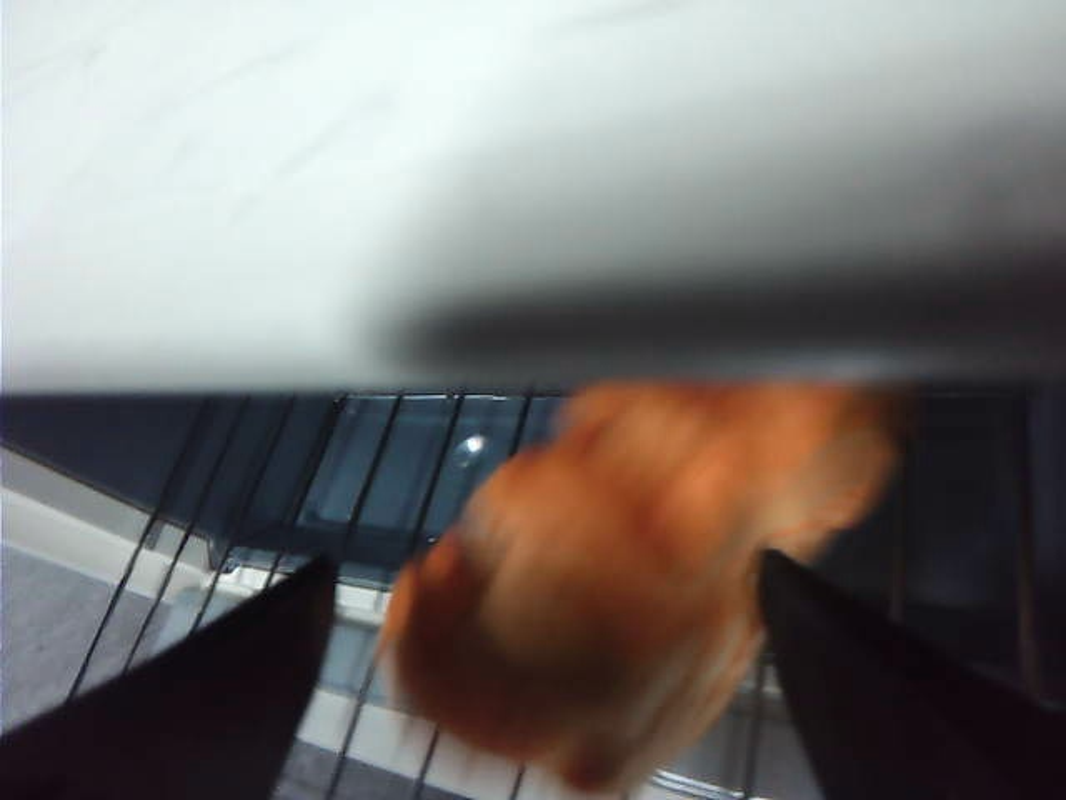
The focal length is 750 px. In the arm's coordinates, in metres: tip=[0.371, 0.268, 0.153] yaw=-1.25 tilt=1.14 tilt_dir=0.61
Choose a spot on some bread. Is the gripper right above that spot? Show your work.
Bread: at (635, 565)
Spot straight below the gripper: (552, 578)
Gap right in the image: about 0.016 m
Gap up in the image: about -0.002 m
Image right, in the arm's axes = (cos(yaw), sin(yaw)) = (cos(-1.25), sin(-1.25)) = (0.315, -0.949)
Image up, in the arm's axes = (-sin(yaw), cos(yaw)) = (0.949, 0.315)
Move = gap right * image right + gap up * image up = 0.016 * (0.315, -0.949) + (-0.002) * (0.949, 0.315) = (0.003, -0.016) m
Target = tip + move = (0.371, 0.268) + (0.003, -0.016) = (0.374, 0.252) m
Distance to move = sqrt(0.003^2 + (-0.016)^2) = 0.016 m
Lined up (within 0.02 m)? 0.016 < 0.02, so yes
